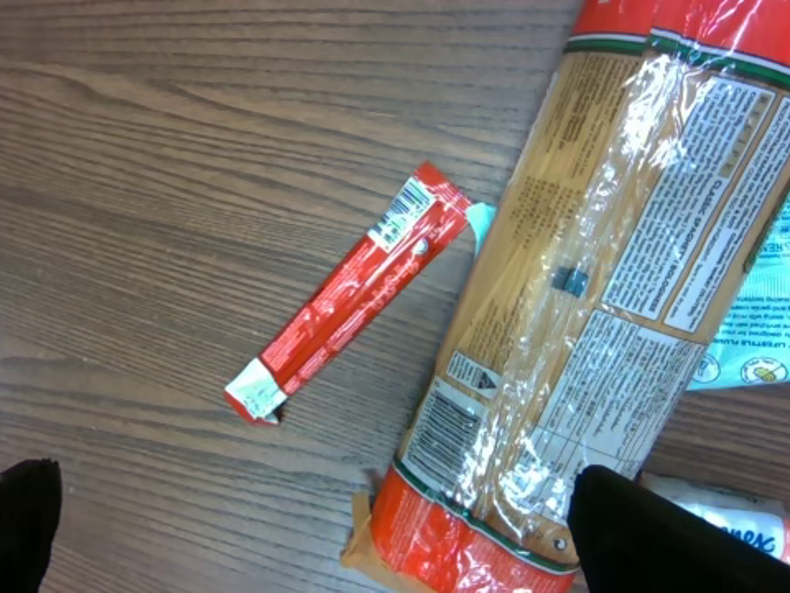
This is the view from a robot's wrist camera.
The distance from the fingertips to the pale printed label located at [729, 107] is 16.4 centimetres.
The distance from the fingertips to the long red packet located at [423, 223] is 16.6 centimetres.
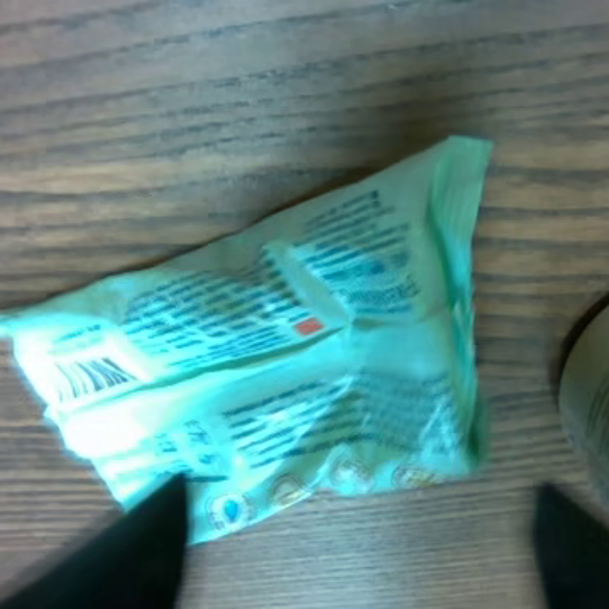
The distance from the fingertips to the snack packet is 4.3 centimetres.
